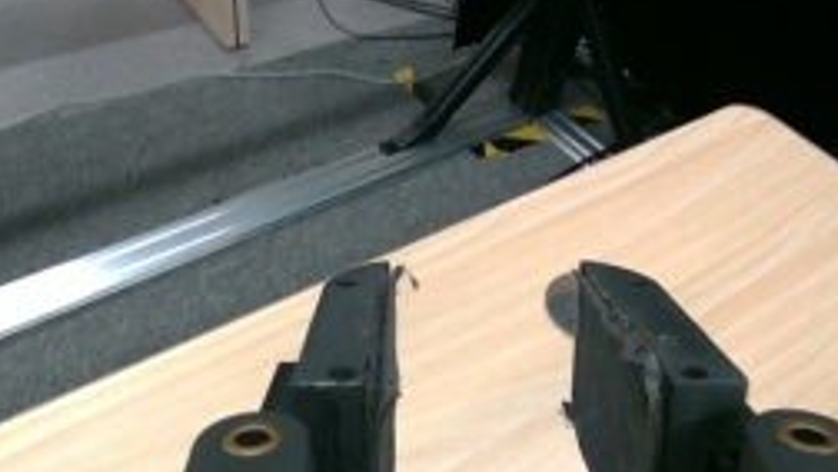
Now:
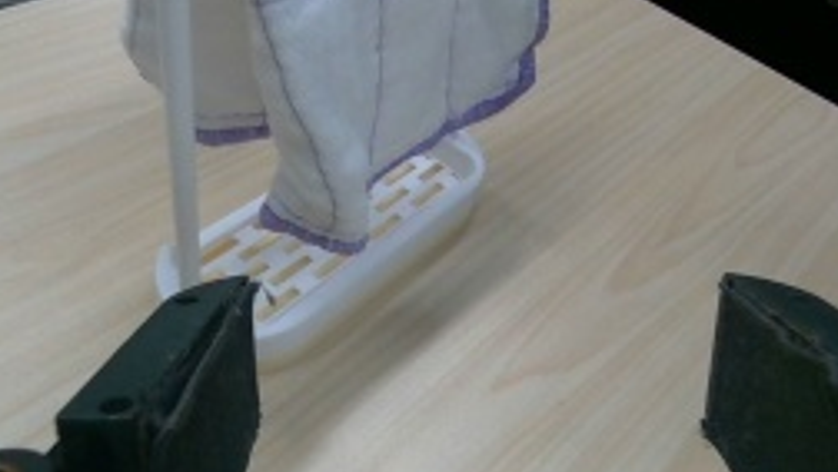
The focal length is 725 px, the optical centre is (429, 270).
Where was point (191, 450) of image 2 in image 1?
on the gripper
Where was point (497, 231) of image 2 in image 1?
out of view
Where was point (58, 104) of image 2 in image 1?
hidden
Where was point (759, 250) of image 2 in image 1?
out of view
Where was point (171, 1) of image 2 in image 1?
out of view
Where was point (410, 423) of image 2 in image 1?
out of view
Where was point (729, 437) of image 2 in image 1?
on the gripper
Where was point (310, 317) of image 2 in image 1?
out of view
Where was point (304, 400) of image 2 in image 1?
out of view
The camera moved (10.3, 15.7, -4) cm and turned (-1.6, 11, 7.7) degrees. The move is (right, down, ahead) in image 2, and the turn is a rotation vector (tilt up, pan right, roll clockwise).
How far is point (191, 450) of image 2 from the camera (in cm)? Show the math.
In image 1: it moves with the camera, so can't triangulate
Depth by eye ≈ 7.5 cm
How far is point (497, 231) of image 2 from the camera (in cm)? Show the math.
In image 1: out of view, so can't triangulate
Depth by eye ≈ 34.9 cm
